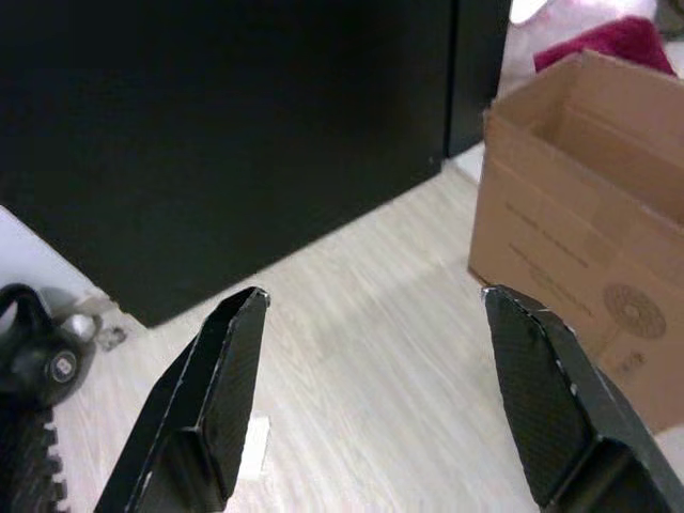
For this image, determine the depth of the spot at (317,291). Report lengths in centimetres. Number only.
90.1
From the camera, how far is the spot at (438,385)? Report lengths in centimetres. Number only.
74.9
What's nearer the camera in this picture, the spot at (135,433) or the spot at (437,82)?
spot at (135,433)
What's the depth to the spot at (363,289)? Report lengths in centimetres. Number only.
89.2
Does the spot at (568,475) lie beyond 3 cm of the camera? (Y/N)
Y.
